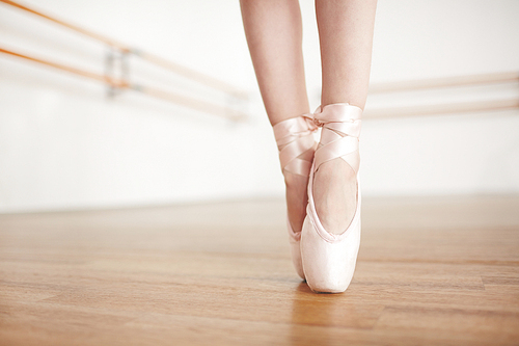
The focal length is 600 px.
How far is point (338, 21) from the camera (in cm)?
87.4
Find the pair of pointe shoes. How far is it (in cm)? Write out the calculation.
Position in the image: (313, 238)
Edges: (320, 107), (326, 292)
Span in pixels = √((326 − 320)² + (292 − 107)²) = 185 px
Physical span ≈ 26.9 cm
Depth = focal length × physical span / span in pixels = 600 × 26.9 / 185 = 87.2 cm
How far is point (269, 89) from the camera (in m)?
0.968
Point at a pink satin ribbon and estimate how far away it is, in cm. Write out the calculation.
Position in the image: (338, 134)
Edges: (337, 157), (339, 103)
Span in pixels = √((339 − 337)² + (157 − 103)²) = 54 px
Physical span ≈ 7.9 cm
Depth = focal length × physical span / span in pixels = 600 × 7.9 / 54 = 87.8 cm
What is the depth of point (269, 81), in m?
0.969
